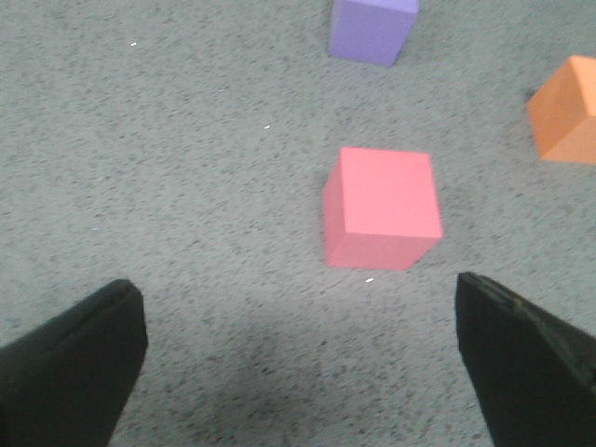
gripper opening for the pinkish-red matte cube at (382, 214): 8.0 cm.
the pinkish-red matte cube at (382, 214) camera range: 27.5 cm.
